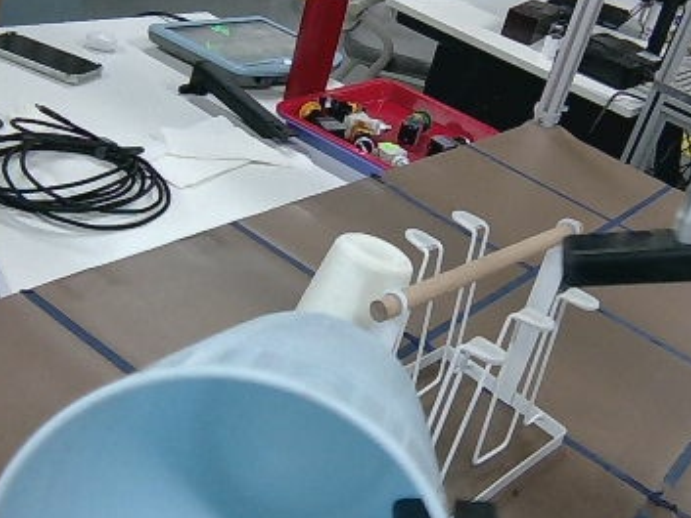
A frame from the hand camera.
Distance from camera to the point at [175, 126]: does it exceed 3 meters? Write 1 for yes and 0 for no.
=> 0
Distance from camera to the point at [357, 395]: does it exceed 0.081 meters? Write 1 for yes and 0 for no.
=> 1
Distance from camera to the point at [20, 126]: does it exceed 0.5 meters? Write 1 for yes and 0 for no.
=> 1
Distance from camera to the point at [196, 55]: does it exceed 3.4 meters? Write 1 for yes and 0 for no.
=> 0
Distance from camera to the point at [629, 391]: does it exceed 0.6 meters? Write 1 for yes and 0 for no.
=> 1
Distance from camera to the point at [212, 182]: does it exceed 2.3 meters? Write 1 for yes and 0 for no.
=> 0
In the actual world, the point at [196, 55] is how far from the point at [175, 126] (metres)? Answer in a sentence.
=> The actual distance between the point at [196, 55] and the point at [175, 126] is close to 0.228 meters.
So how far away from us is the point at [513, 45] in this picture (metres)? Answer in a sentence.
=> The z-distance from the camera to the point at [513, 45] is 2.120 meters.
